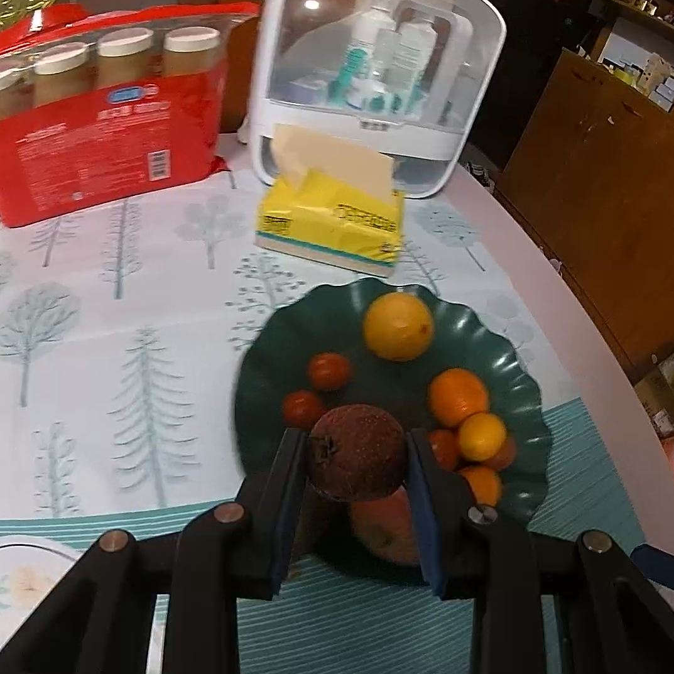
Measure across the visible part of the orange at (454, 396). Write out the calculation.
Actual span ≈ 4.3 cm
Endpoints: (430, 409), (482, 382)
Span in pixels = √((482 - 430)² + (409 - 382)²) = 59 px
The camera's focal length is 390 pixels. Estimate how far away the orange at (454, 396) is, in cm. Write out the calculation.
Depth = focal length × actual span / span in pixels = 390 × 4.3 / 59 = 28.4 cm
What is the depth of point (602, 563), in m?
0.056
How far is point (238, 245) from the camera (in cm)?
36.1
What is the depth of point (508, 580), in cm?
5.4
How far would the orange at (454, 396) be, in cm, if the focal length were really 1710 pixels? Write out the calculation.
Depth = focal length × actual span / span in pixels = 1710 × 4.3 / 59 = 124.6 cm
